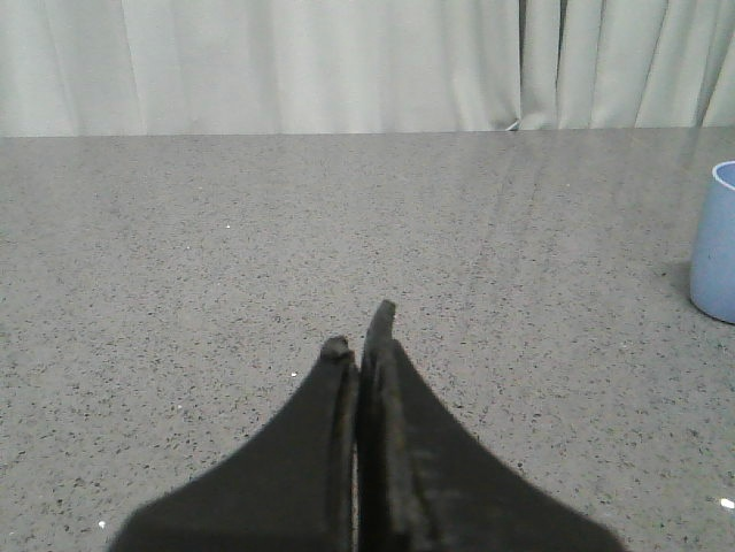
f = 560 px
What's the camera's distance to pixel <348, 320>?
Answer:
The camera is 42.6 centimetres from pixel <348, 320>.
More than 200 centimetres between the camera and pixel <15, 136>? Write 1 for yes and 0 for no.
Answer:
0
Can you tell me which is farther away, pixel <551, 427> or pixel <137, 104>?
Answer:
Farther: pixel <137, 104>
Find the depth of pixel <123, 442>.
Answer:
Roughly 32.4 centimetres from the viewpoint.
How far is pixel <123, 442> away from pixel <51, 455>?
Answer:
Somewhere around 3.8 centimetres.
Q: distance between pixel <137, 104> and pixel <348, 320>?
Answer:
approx 50.9 centimetres
How far back from the lens is pixel <51, 455>?
Answer:
Close to 31.5 centimetres.
